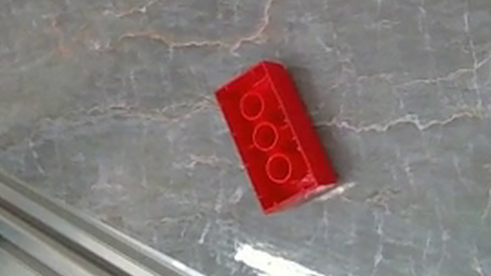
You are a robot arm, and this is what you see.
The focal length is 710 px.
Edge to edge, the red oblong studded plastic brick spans 36 millimeters.
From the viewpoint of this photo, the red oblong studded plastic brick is 324 millimeters away.
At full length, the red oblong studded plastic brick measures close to 64 millimeters.
